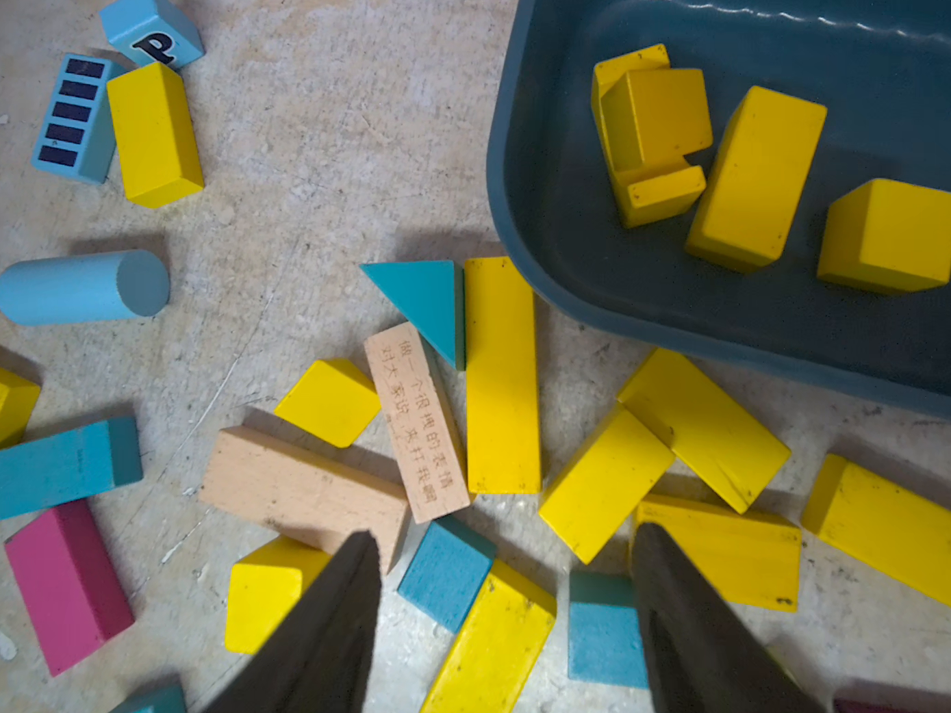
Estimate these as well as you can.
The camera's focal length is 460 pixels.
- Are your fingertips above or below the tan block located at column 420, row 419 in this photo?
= below
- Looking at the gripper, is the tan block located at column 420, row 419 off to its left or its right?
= left
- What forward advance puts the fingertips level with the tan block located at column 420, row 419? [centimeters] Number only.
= 8.8
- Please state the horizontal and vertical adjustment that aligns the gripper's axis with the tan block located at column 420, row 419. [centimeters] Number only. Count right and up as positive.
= [-3.4, -3.7]
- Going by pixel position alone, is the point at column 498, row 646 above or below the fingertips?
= below
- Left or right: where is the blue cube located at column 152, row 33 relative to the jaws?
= left
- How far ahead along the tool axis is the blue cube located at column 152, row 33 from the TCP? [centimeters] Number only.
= 18.5
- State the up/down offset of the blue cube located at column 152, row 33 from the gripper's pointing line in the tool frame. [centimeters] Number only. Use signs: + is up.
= +9.8
